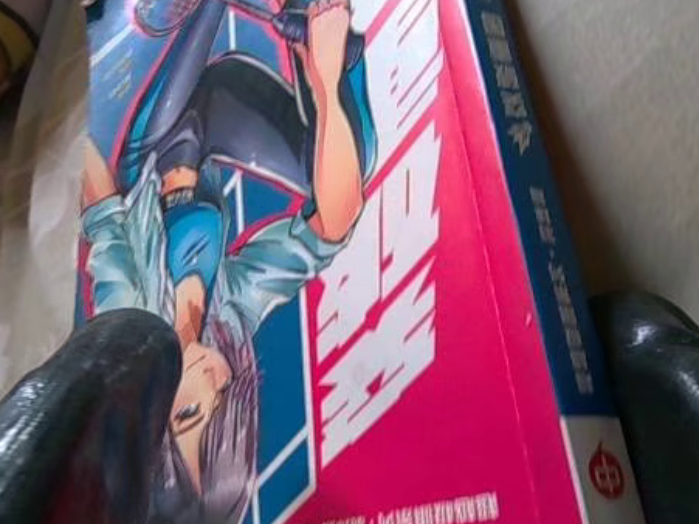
(1) Less than 20 centimetres from the camera: is that where pixel column 456, row 320 is?
Solution: yes
(2) how far away is pixel column 591, row 203 from the camera in this shot
Solution: I'd estimate 10.3 centimetres.
(3) At what distance from the camera does pixel column 611, row 134 appear?
Solution: About 10.2 centimetres from the camera.
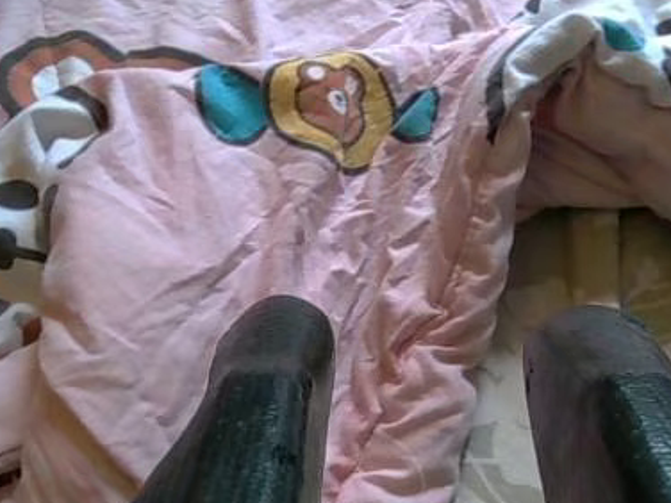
(4) Less than 16 centimetres from the camera: is that where pixel column 588, row 88 is?
Solution: no
(5) how far away is pixel column 543, row 266 from the camera in this shot
Solution: I'd estimate 39.5 centimetres.
(6) At what distance from the camera does pixel column 331, row 118 appear?
Solution: About 37.9 centimetres from the camera.
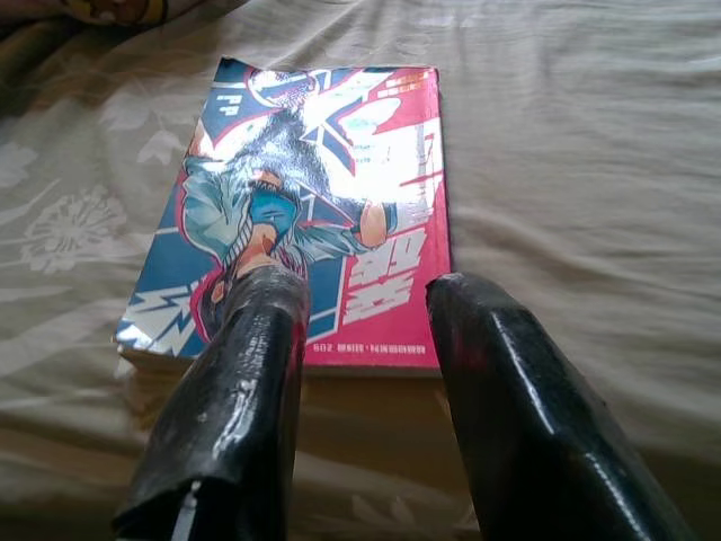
(7) Less than 60 centimetres from the camera: is that where pixel column 488, row 125 is?
Solution: yes
(8) how far away is pixel column 5, row 224 from the camera in this shot
Solution: I'd estimate 25.7 centimetres.
(9) At what distance from the camera does pixel column 166, row 374 appear?
Solution: About 21.0 centimetres from the camera.
